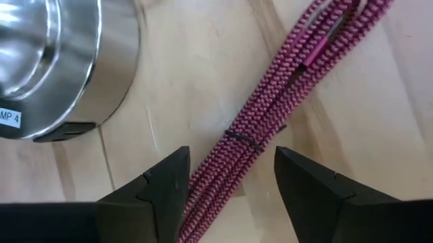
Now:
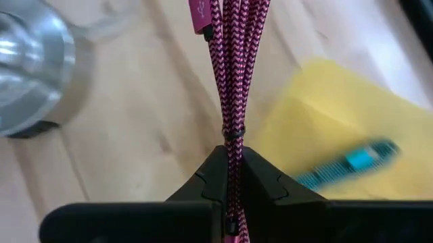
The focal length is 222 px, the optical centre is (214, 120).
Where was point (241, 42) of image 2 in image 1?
moved
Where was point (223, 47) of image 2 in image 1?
moved
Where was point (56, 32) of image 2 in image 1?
out of view
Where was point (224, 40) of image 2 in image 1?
moved
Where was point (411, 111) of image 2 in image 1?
out of view
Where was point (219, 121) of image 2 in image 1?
[339, 155]
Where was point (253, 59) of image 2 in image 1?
moved
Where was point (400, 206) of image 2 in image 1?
on the gripper
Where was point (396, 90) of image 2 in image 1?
out of view
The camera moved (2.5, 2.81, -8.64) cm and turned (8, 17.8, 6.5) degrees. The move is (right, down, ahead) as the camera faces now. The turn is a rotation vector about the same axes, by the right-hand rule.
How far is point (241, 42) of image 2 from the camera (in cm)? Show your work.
Same point in image 1: it moved, so can't triangulate
Depth by eye ≈ 8.8 cm
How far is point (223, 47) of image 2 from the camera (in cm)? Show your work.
Same point in image 1: it moved, so can't triangulate
Depth by eye ≈ 8.9 cm
